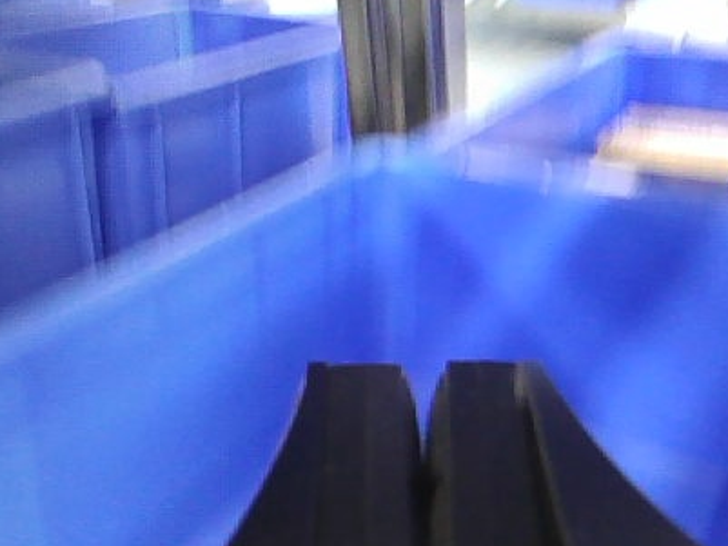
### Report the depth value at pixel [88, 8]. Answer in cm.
About 100.6cm from the camera.

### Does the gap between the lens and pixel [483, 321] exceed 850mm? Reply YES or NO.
NO

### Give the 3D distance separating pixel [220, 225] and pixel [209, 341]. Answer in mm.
Around 56mm.

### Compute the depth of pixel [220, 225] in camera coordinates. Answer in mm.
Looks like 446mm.

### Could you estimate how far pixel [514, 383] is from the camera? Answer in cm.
Pixel [514, 383] sits about 10.9cm away.

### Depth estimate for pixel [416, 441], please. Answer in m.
Its depth is about 0.104m.

